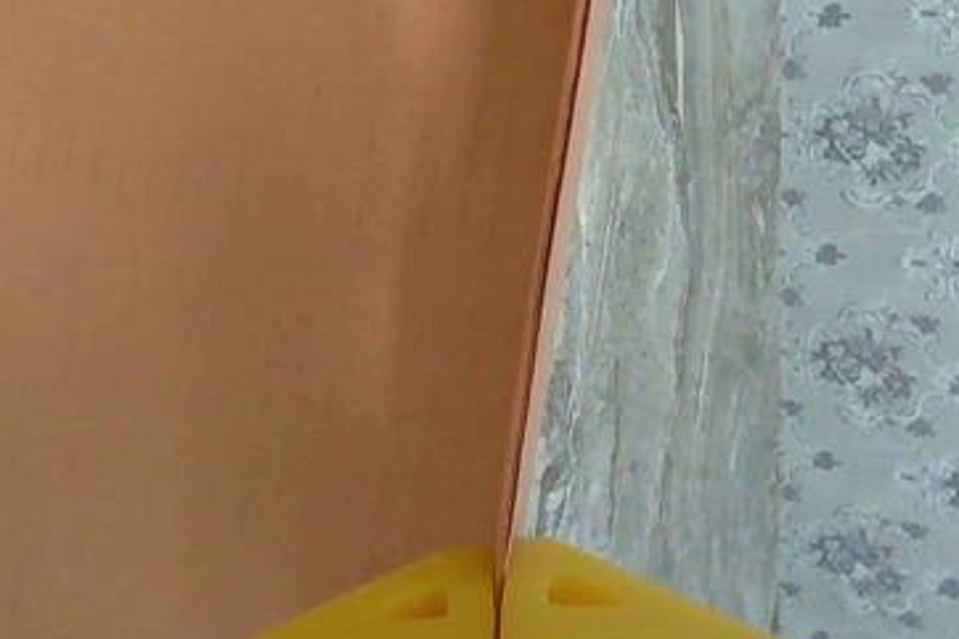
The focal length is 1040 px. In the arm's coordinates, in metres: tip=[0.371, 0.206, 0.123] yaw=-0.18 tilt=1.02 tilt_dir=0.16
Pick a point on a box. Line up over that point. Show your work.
Box: at (186, 178)
Spot straight below the gripper: (40, 450)
Error right in the picture ≈ 0.014 m
Error up in the picture ≈ 0.033 m
Picture right, in the arm's axes = (cos(yaw), sin(yaw)) = (cos(-0.18), sin(-0.18)) = (0.984, -0.179)
Picture up, in the arm's axes = (-sin(yaw), cos(yaw)) = (0.179, 0.984)
Move = error right · picture right + error up · picture up = 0.014 · (0.984, -0.179) + 0.033 · (0.179, 0.984) = (0.020, 0.030) m
Target = tip + move = (0.371, 0.206) + (0.020, 0.030) = (0.391, 0.236) m
Length of the move = √(0.020² + 0.030²) = 0.036 m
Lined up to begin with (within 0.02 m)? 0.036 ≥ 0.02, so no
